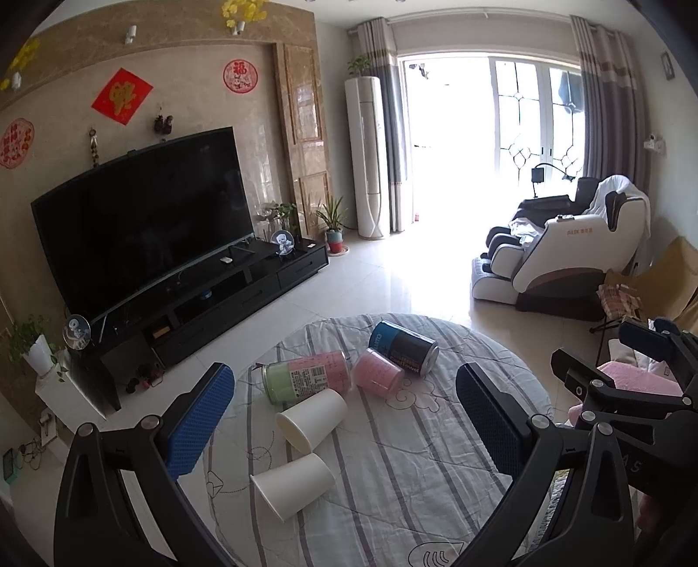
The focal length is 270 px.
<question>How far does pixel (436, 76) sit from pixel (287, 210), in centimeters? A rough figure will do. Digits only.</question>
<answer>245</answer>
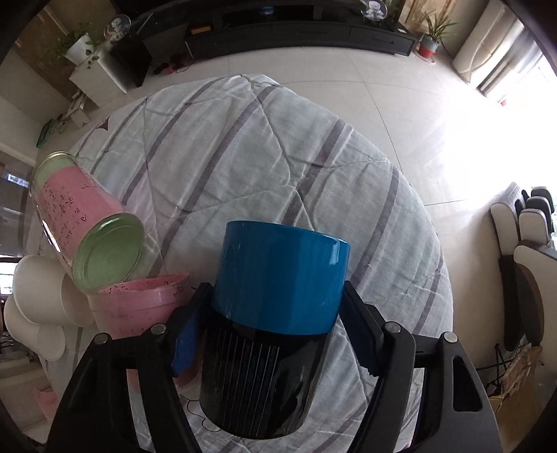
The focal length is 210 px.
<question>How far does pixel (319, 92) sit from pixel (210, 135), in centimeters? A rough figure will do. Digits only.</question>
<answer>106</answer>
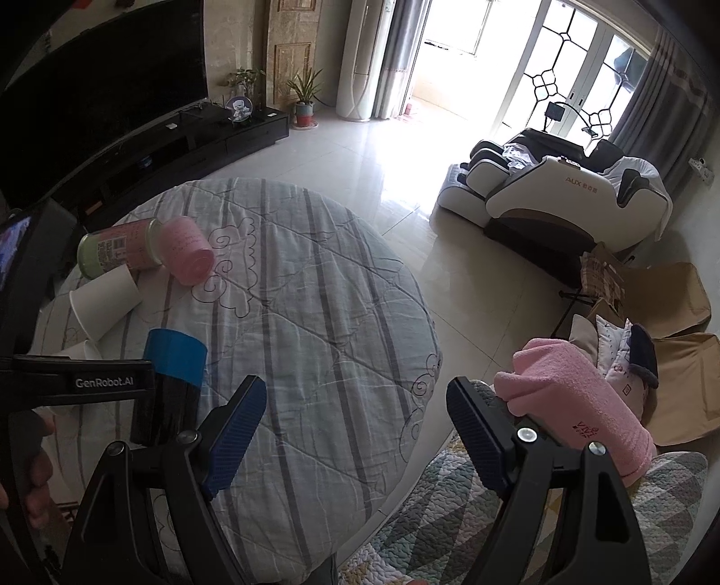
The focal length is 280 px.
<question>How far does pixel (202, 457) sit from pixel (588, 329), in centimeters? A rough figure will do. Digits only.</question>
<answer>119</answer>
